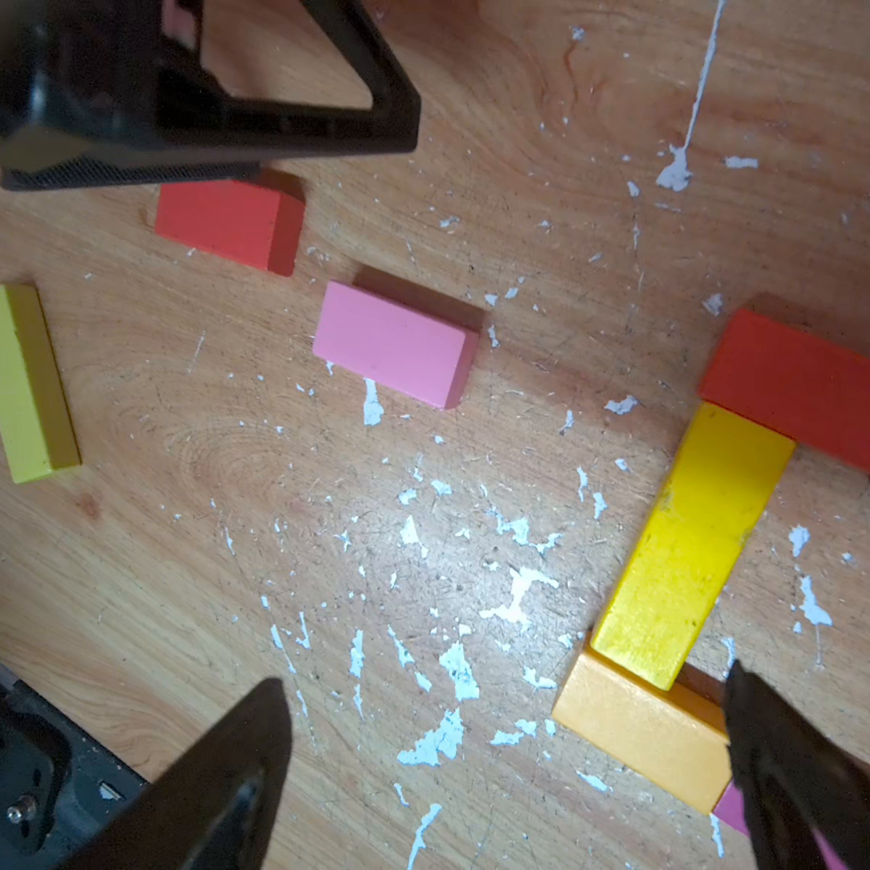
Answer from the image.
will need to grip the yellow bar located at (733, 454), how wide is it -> approximately 0.03 metres
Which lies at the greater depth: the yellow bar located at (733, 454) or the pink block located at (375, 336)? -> the pink block
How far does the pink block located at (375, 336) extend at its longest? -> approximately 0.06 metres
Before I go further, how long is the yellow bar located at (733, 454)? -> approximately 0.09 metres
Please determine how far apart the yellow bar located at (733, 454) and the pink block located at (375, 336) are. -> approximately 0.13 metres
